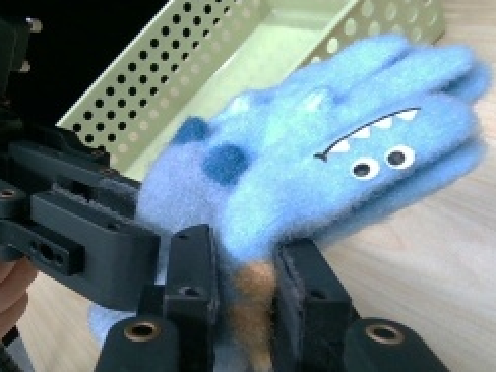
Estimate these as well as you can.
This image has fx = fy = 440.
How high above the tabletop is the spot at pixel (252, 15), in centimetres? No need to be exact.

2 centimeters.

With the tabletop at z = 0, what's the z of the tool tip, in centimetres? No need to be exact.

15 centimeters.

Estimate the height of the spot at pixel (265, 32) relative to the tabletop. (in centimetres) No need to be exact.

0 centimeters.

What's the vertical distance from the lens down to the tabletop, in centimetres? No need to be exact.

23 centimeters.

